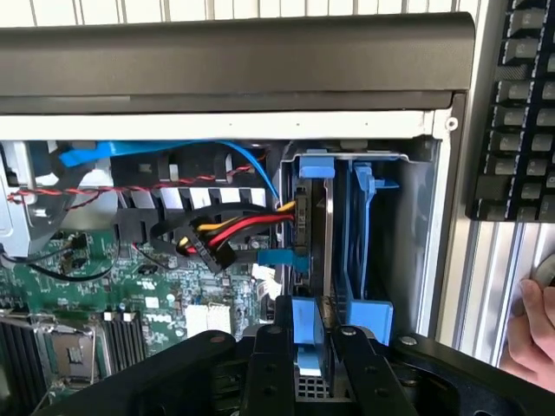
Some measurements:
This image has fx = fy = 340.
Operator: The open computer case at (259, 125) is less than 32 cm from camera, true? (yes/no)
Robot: Yes.
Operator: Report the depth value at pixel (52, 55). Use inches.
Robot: 5.7 in.
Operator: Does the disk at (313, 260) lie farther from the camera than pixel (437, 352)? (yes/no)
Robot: Yes.
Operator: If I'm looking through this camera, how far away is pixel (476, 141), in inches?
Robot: 11.4 in.
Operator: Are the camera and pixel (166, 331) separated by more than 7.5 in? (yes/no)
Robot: Yes.
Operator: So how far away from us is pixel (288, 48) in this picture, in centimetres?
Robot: 13.5 cm.
